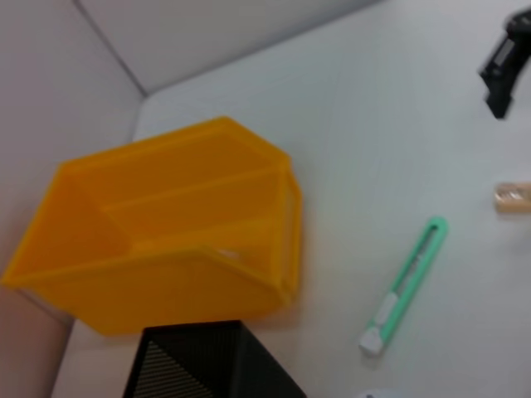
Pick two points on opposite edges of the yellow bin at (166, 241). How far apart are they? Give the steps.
Actual size: about 23.6 cm
Edge pixels: (20, 243), (301, 211)
Size in pixels = sqrt((301 - 20)^2 + (243 - 211)^2) = 283 px
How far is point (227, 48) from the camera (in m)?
0.731
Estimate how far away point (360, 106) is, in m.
0.553
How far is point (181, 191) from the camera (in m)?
0.480
